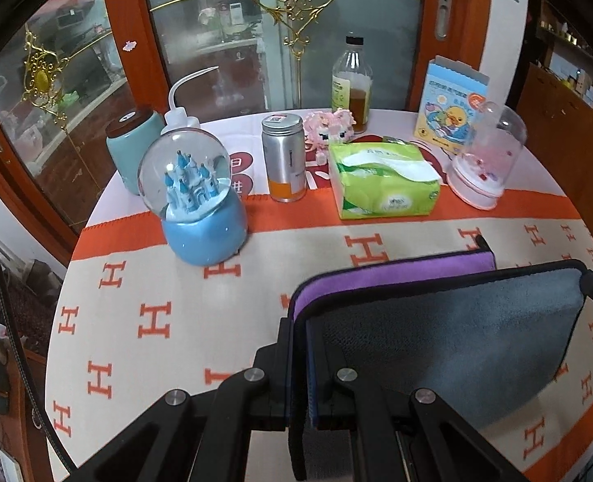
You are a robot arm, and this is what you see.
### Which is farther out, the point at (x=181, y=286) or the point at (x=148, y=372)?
point at (x=181, y=286)

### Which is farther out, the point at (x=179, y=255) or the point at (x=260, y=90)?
point at (x=260, y=90)

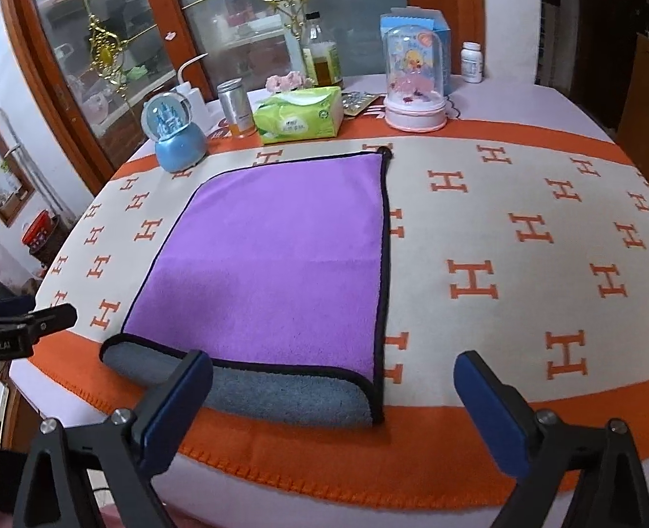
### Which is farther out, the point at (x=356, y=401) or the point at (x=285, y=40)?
point at (x=285, y=40)

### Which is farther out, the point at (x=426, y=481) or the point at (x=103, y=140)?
point at (x=103, y=140)

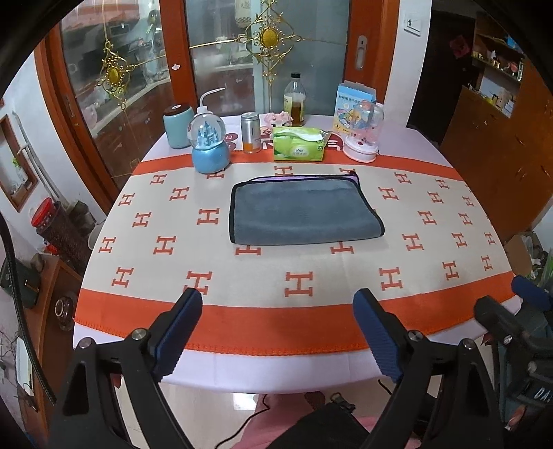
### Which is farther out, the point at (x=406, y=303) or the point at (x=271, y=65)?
point at (x=271, y=65)

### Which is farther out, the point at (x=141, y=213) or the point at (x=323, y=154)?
point at (x=323, y=154)

